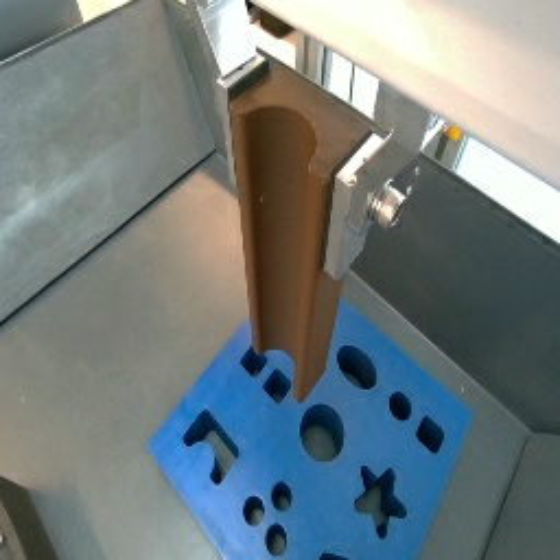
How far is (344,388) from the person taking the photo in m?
0.350

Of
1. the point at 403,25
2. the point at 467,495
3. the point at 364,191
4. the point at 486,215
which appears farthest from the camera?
the point at 467,495

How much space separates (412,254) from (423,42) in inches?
13.60

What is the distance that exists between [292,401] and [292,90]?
262mm

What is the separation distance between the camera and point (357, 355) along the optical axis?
1.243ft

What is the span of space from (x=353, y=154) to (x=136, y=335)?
1.275 feet

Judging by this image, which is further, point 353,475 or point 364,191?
point 353,475

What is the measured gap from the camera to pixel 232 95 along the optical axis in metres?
0.125

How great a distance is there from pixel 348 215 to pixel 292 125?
0.119 ft

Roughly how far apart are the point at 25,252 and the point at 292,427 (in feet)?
1.288

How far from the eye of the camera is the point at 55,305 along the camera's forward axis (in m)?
0.454

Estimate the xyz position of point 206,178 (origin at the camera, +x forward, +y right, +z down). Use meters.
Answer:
(0.564, -0.111, -0.126)

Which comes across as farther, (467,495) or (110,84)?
(110,84)

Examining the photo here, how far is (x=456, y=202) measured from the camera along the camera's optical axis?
1.062 ft

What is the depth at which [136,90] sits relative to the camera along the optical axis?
1.687 ft

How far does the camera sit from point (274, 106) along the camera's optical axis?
0.406ft

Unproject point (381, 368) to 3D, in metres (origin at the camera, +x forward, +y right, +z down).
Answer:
(0.360, 0.114, 0.070)

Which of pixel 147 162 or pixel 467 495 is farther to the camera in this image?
pixel 147 162

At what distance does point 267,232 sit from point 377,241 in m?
0.293

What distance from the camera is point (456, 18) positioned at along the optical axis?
6.4 cm

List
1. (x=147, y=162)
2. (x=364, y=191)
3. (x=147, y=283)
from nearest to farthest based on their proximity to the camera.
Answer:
(x=364, y=191), (x=147, y=283), (x=147, y=162)

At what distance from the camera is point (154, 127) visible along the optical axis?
536mm

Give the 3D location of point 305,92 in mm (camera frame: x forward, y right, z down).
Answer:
(126, 12, -52)
